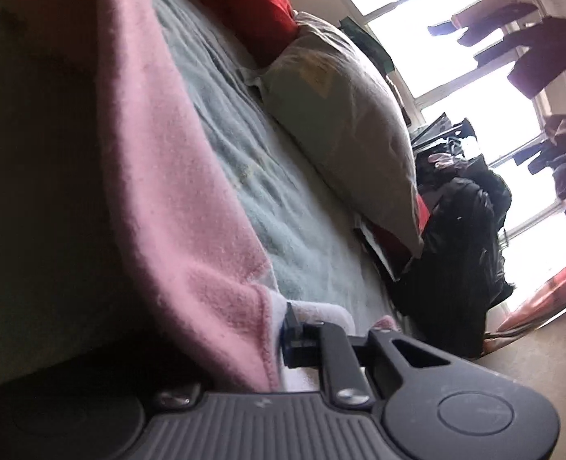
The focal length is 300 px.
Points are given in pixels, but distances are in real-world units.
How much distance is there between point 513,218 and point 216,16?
315.3cm

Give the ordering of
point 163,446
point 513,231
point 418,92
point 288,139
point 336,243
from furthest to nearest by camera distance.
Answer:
1. point 513,231
2. point 418,92
3. point 288,139
4. point 336,243
5. point 163,446

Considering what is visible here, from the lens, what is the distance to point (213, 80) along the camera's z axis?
0.27 m

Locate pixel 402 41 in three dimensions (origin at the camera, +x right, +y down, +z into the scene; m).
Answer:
(0.954, -1.472, 1.907)

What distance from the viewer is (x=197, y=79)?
23.3 centimetres

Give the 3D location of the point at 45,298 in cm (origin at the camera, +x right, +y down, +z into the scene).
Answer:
(-6.2, 1.8, 6.1)

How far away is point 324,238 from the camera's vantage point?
325 mm

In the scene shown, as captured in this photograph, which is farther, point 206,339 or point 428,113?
point 428,113

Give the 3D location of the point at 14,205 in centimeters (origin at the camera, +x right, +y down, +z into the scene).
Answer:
(-7.5, -0.8, 6.0)

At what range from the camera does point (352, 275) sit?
35.3cm

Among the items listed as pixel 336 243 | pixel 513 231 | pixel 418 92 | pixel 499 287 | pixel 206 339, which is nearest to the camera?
pixel 206 339

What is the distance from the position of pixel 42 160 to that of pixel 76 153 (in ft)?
0.04

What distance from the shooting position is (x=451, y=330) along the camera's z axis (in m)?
0.58

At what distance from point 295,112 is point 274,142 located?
0.339ft

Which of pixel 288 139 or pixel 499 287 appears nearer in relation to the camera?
pixel 288 139

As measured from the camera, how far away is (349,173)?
475mm

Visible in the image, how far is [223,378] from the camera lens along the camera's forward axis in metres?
0.07

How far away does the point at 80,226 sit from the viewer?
7.8 centimetres

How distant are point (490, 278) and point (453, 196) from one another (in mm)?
225

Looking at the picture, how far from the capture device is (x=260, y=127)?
319 mm

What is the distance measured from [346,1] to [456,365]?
2.48m

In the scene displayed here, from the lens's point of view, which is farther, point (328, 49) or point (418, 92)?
point (418, 92)

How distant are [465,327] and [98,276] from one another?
0.70 meters
